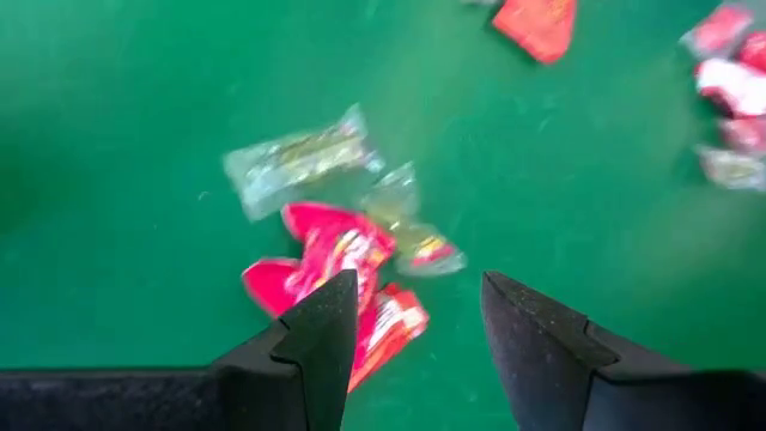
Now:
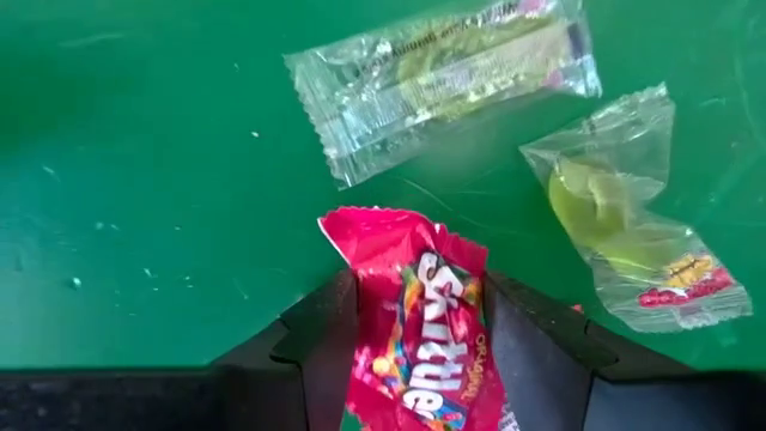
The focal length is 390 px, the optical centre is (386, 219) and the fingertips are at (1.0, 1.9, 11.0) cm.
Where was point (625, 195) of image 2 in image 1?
[400, 211]
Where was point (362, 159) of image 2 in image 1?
[264, 204]
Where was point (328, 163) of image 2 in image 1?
[245, 207]
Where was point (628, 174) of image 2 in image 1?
[402, 201]
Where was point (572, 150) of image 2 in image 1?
[375, 193]
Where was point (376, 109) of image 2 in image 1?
[271, 178]
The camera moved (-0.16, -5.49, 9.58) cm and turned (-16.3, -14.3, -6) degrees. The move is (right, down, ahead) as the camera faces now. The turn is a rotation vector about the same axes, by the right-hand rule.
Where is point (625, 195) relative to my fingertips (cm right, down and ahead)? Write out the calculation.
Match in image 1: (400, 211)
Lens distortion: small
Without the rotation = (400, 211) rotated by (16.3, 14.3, 6) degrees = (511, 100)
Disparity in x = 511 - 625 = -114 px
Pixels from centre = 511 - 386 = 125 px
Depth = (focal length * move right - pixels from centre * move ahead) / disparity = (390 * (-0.16) - 125 * 9.58) / (-114) = (-62.4 - 1197.5) / (-114) = -1259.9 / (-114) = 11.1 cm
Right of the camera = (x - centre x) * depth / focal length = (625 - 386) * 11.1 / 390 = 6.8 cm
Down from the camera = (y - centre y) * depth / focal length = (195 - 219) * 11.1 / 390 = -0.7 cm
From the fingertips = (right, down, depth) - fingertips = (6.8, -0.7, 11.1) - (1.0, 1.9, 11.0) = (5.8, -2.6, 0.1) cm
Is that point where the fingertips would close? no
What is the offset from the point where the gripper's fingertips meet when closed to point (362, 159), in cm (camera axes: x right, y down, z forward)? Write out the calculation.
Match in image 1: (264, 204)
Lens distortion: small
Without the rotation = (264, 204) rotated by (16.3, 14.3, 6) degrees = (370, 83)
Disparity in y = 83 - 159 = -76 px
Pixels from centre = 83 - 219 = -136 px
Depth = (focal length * move down - pixels from centre * move ahead) / disparity = (390 * (-5.49) - (-136) * 9.58) / (-76) = (-2141.1 - (-1302.88)) / (-76) = -838.22 / (-76) = 11.0 cm
Right of the camera = (x - centre x) * depth / focal length = (362 - 386) * 11.0 / 390 = -0.7 cm
Down from the camera = (y - centre y) * depth / focal length = (159 - 219) * 11.0 / 390 = -1.7 cm
From the fingertips = (right, down, depth) - fingertips = (-0.7, -1.7, 11.0) - (1.0, 1.9, 11.0) = (-1.7, -3.6, 0.0) cm
Is that point where the fingertips would close? no
